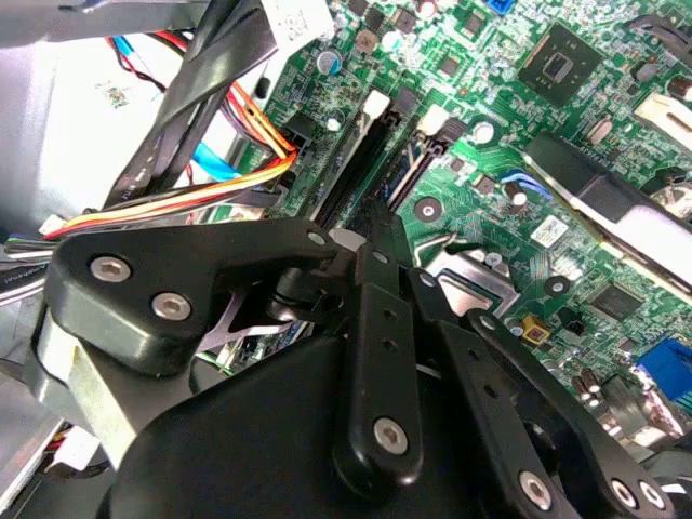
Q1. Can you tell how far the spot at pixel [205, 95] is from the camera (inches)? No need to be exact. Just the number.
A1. 4

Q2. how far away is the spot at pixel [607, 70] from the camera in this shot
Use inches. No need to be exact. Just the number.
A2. 6

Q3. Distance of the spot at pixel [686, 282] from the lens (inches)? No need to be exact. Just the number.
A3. 5

